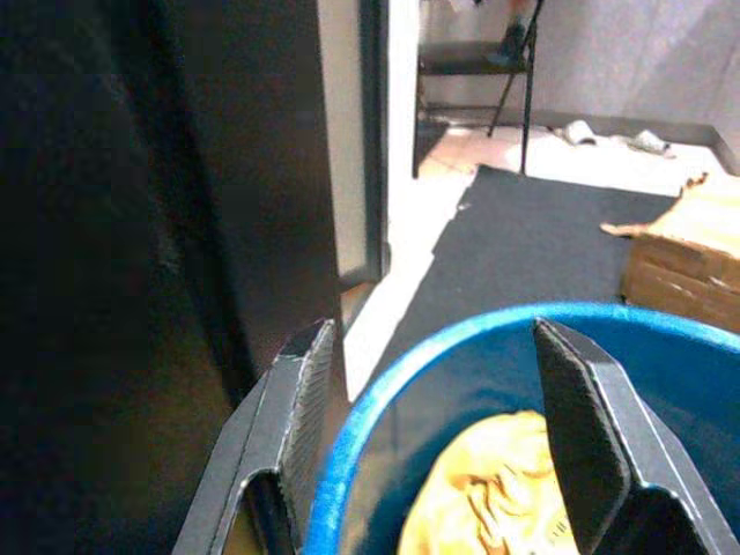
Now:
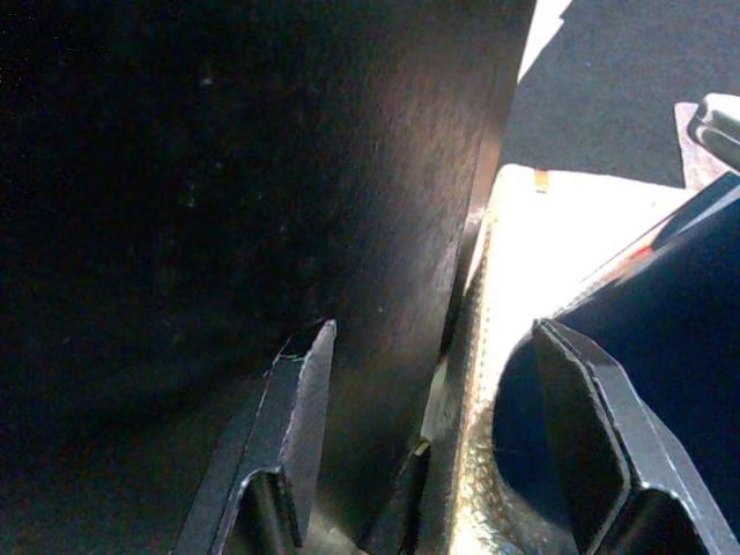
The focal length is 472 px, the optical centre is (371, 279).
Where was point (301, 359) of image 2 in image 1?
on the gripper
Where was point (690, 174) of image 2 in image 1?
hidden
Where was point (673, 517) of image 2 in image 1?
on the gripper
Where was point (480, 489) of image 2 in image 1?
out of view
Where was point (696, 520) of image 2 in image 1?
on the gripper
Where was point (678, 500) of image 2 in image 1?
on the gripper
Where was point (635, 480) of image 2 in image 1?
on the gripper
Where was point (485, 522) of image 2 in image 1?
out of view
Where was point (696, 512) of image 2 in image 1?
on the gripper
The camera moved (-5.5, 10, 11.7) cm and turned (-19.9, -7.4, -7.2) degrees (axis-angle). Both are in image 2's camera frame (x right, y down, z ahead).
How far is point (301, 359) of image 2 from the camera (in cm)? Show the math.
Same point in image 1: it moves with the camera, so can't triangulate
Estimated depth ~ 9.0 cm
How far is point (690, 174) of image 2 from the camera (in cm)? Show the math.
Same point in image 1: hidden, so can't triangulate
Estimated depth ~ 71.8 cm
